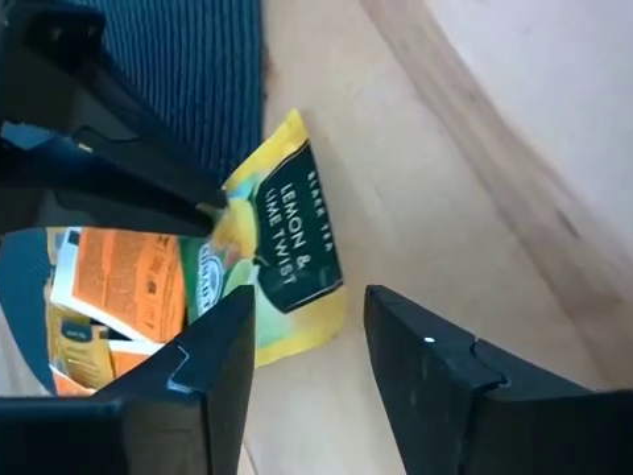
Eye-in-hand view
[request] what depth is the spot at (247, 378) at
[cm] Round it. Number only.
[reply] 9
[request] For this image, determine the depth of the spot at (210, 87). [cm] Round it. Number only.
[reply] 15
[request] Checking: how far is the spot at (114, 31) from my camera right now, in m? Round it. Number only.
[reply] 0.19
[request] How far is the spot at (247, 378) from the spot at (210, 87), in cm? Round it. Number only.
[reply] 11
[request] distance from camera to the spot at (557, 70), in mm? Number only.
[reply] 90
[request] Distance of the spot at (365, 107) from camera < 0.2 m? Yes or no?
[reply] Yes
